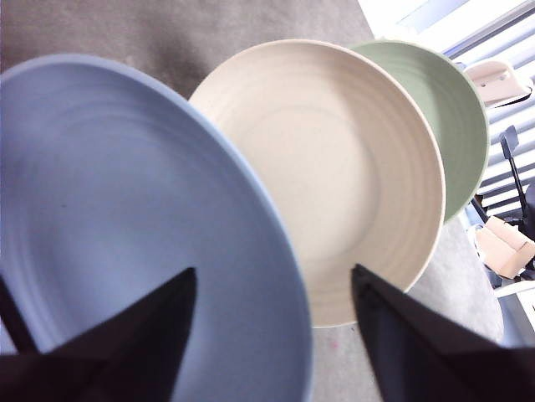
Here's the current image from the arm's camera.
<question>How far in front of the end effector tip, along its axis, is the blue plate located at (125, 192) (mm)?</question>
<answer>55 mm</answer>
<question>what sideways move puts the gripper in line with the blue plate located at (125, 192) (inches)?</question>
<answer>3 in left</answer>
